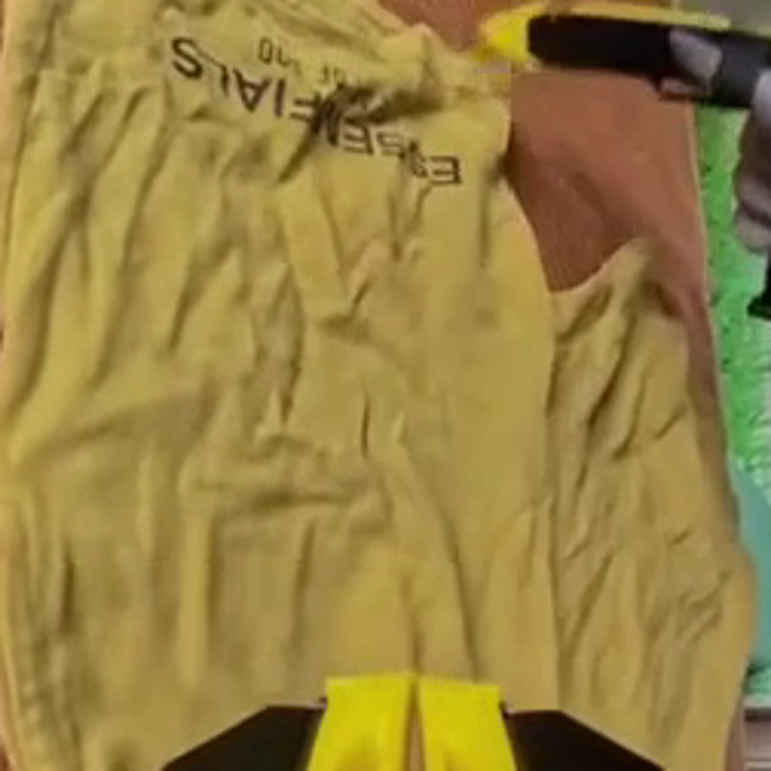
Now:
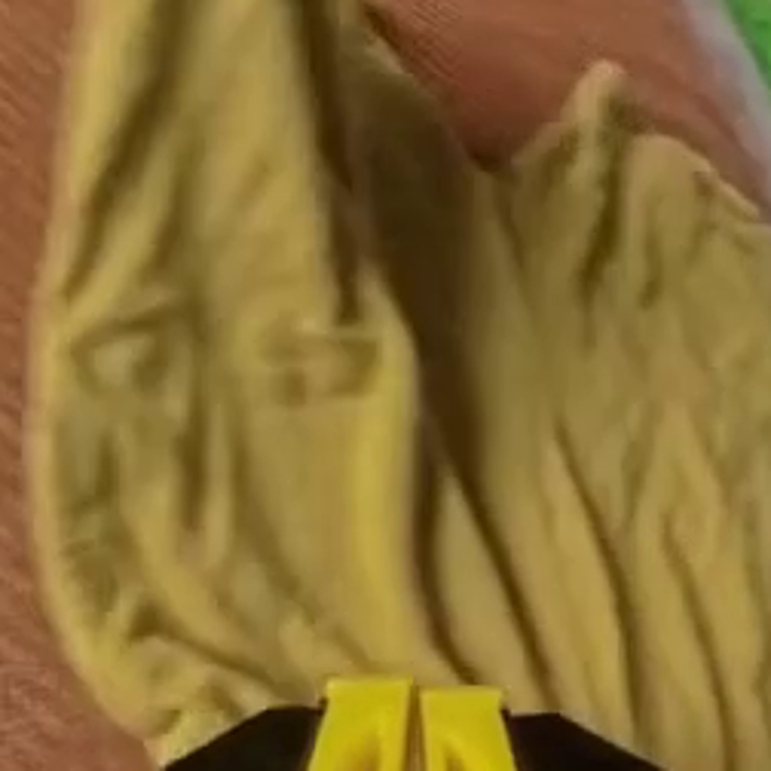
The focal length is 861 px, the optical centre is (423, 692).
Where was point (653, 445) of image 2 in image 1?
[602, 586]
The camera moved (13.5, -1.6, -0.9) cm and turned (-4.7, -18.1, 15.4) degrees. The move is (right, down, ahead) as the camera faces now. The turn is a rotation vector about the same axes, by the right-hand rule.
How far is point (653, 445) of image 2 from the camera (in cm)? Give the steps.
Same point in image 1: (602, 586)
Lens distortion: too large to triangulate
Estimated depth ≈ 59.5 cm
